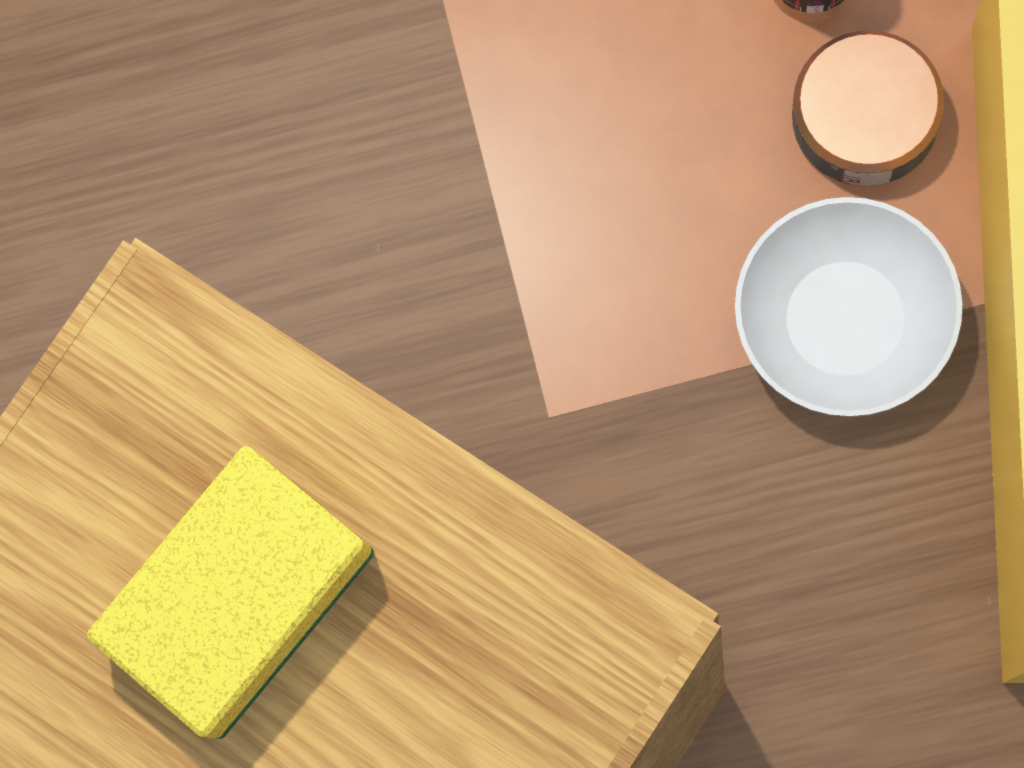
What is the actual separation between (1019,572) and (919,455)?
126 mm

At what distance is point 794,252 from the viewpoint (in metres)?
1.219

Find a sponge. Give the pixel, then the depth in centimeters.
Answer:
(230, 594), 79.1 centimeters

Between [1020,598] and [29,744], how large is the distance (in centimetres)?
52.6

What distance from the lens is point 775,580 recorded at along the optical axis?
1198 millimetres

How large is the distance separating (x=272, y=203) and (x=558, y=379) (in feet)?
0.668

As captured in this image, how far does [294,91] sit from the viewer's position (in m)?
1.286

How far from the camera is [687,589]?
1.202 meters

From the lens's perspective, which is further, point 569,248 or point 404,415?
point 569,248

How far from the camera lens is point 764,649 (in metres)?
1.191

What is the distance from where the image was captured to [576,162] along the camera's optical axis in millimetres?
1258

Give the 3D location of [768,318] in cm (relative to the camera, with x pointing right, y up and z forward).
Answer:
(14.6, 3.7, 121.6)

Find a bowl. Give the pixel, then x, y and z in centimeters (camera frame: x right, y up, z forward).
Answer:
[848, 306], at (19.3, 4.4, 122.0)

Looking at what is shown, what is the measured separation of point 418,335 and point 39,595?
453 millimetres

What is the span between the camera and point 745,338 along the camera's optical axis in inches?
46.88

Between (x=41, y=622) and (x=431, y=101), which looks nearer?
(x=41, y=622)

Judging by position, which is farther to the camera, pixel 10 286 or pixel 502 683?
pixel 10 286

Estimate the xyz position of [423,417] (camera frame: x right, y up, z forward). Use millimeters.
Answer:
(-51, -19, 1238)

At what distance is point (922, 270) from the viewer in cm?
120.6
